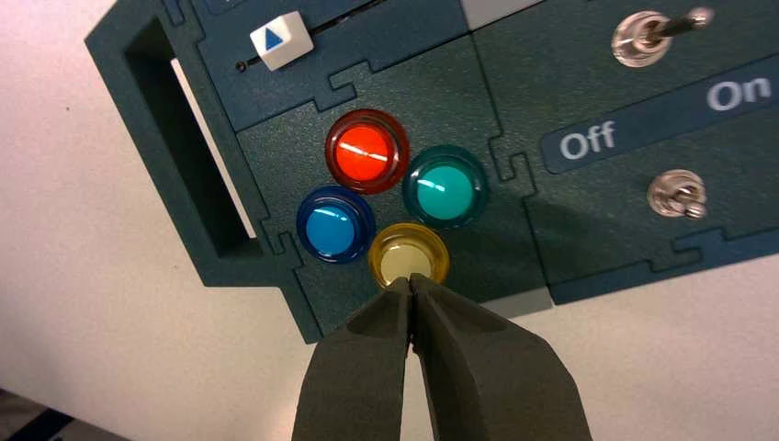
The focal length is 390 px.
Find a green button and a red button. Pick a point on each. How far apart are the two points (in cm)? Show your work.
Green button: at (445, 190), depth ≈ 14.3 cm
Red button: at (366, 149), depth ≈ 14.4 cm
Difference across the image ≈ 3.3 cm
Depth difference = 14.4 - 14.3 = 0.1 cm
Total distance = √(difference across the image² + depth difference²) = √(3.3² + 0.1²) = 3.3 cm
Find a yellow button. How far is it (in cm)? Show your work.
Pixel: (407, 252)
Opposite edges: (368, 257), (448, 250)
Apparent size = √((448 - 368)² + (257 - 250)²) = 80 px
Real size ≈ 3.2 cm
Distance = focal length × real size / apparent size = 390 × 3.2 / 80 = 15.6 cm
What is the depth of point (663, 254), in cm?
14.2
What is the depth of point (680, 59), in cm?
12.7
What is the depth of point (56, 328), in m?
0.324
